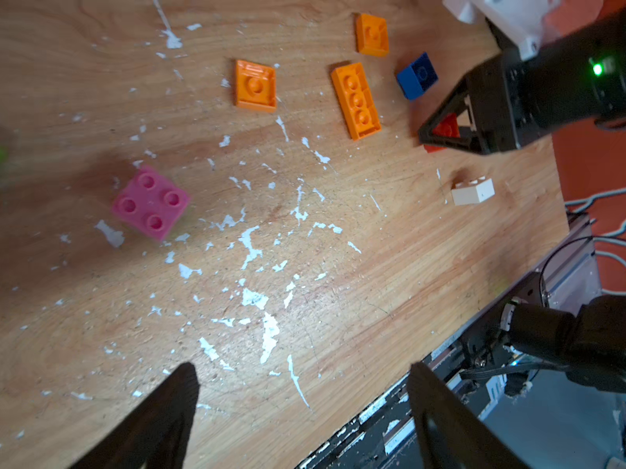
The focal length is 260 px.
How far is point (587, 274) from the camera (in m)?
0.483
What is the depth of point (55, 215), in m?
0.167
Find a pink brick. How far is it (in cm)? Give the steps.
Pixel: (150, 203)
Endpoints: (134, 226), (167, 180)
Span in the image = sqrt((167 - 134)^2 + (226 - 180)^2) = 57 px
Real span ≈ 3.2 cm
Depth = focal length * real span / span in the image = 260 * 3.2 / 57 = 14.6 cm
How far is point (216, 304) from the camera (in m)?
0.208
